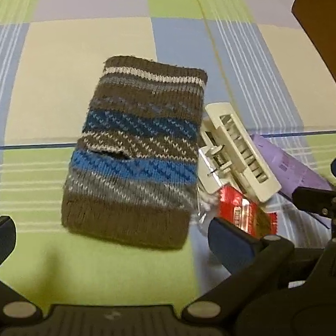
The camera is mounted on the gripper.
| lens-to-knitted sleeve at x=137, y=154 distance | 21.6 cm. |
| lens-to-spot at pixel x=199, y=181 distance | 23.8 cm. |
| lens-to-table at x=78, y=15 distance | 33.0 cm. |
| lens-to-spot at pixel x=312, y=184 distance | 25.8 cm. |
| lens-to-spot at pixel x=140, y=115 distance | 22.3 cm. |
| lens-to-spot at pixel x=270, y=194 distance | 22.7 cm. |
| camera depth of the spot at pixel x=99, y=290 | 20.4 cm. |
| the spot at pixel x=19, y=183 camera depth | 22.9 cm. |
